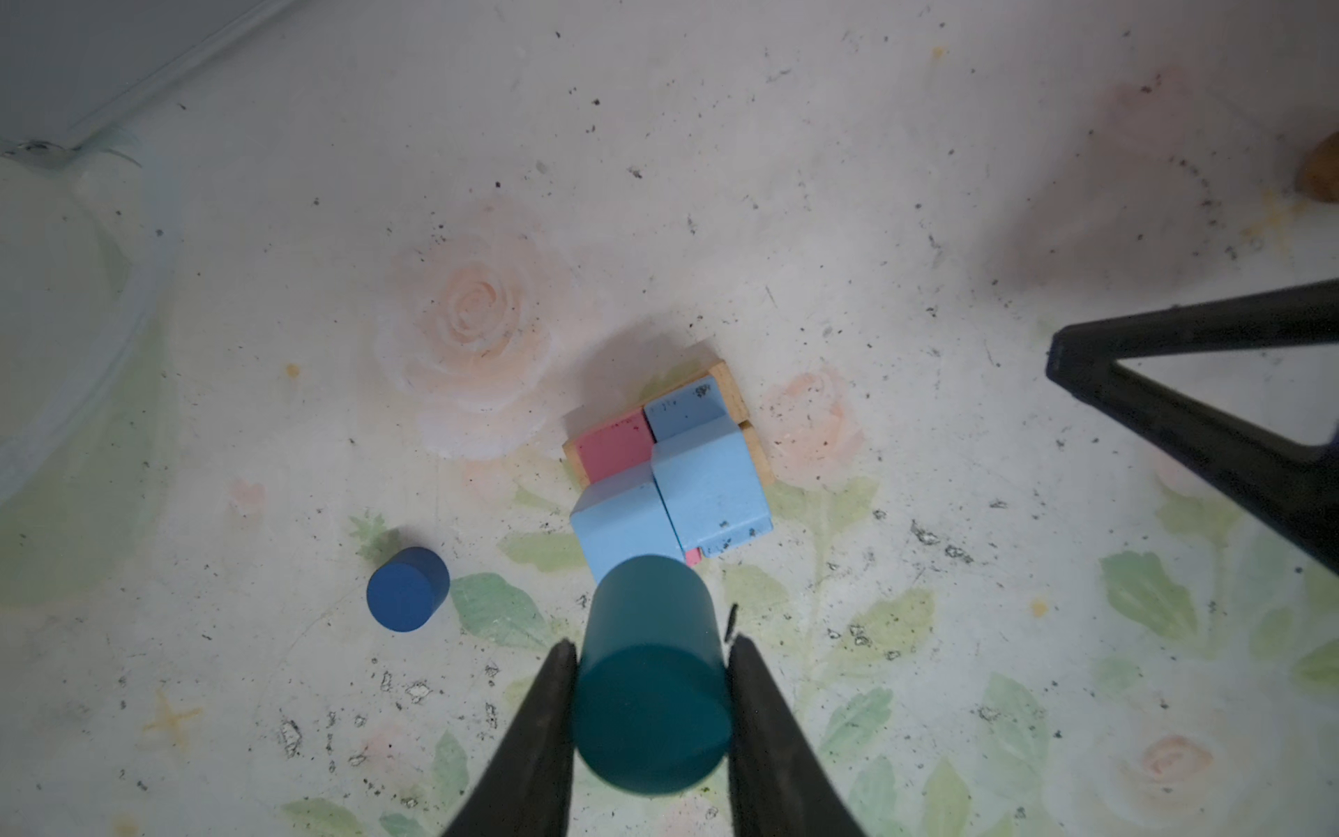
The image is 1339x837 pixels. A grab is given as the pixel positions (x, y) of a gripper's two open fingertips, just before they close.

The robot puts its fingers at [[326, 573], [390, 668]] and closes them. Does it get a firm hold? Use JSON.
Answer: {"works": false, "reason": "misses"}

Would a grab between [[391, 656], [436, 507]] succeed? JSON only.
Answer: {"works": true}

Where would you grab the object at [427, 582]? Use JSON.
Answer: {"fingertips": [[375, 538], [453, 626]]}

